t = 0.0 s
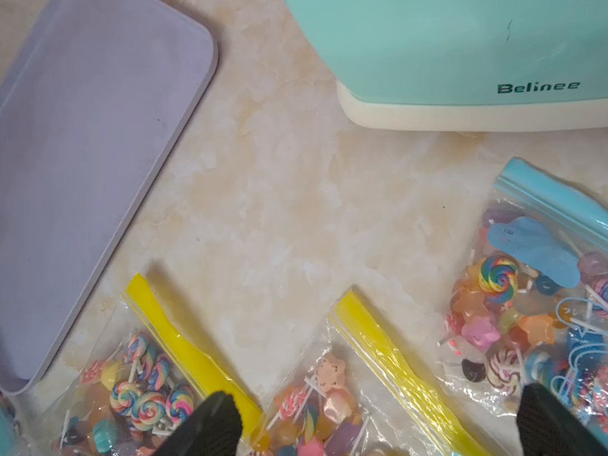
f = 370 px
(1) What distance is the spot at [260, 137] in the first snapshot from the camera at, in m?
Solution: The camera is 0.342 metres from the spot at [260, 137] in the first snapshot.
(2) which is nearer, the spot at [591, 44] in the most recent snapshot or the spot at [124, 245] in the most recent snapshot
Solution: The spot at [591, 44] in the most recent snapshot is in front.
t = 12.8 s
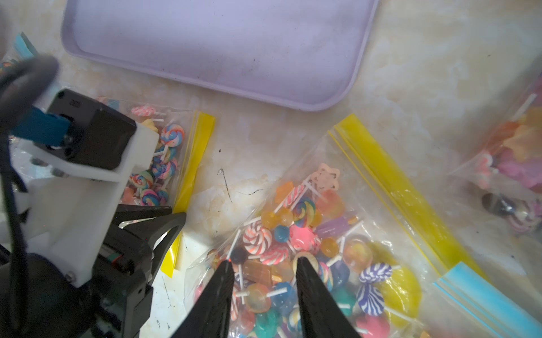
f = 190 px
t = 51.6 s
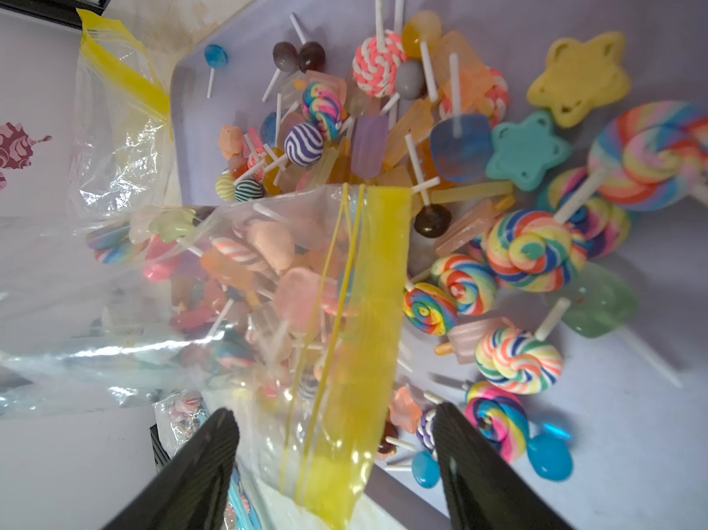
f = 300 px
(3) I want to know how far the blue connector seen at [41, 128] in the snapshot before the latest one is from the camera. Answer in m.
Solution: The camera is 0.090 metres from the blue connector seen at [41, 128] in the snapshot before the latest one.
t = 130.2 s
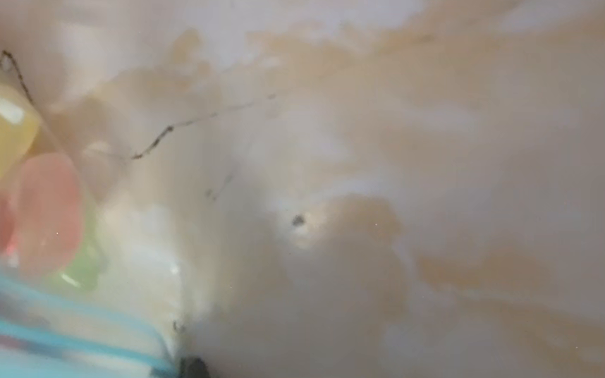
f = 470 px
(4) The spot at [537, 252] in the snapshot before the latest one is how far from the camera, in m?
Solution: Around 0.097 metres.
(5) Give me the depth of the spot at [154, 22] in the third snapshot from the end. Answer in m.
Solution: It's roughly 0.231 metres from the lens.
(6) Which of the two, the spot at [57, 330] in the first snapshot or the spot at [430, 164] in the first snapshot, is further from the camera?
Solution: I think the spot at [57, 330] in the first snapshot.
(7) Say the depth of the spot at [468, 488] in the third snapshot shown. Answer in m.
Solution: Approximately 0.080 metres.
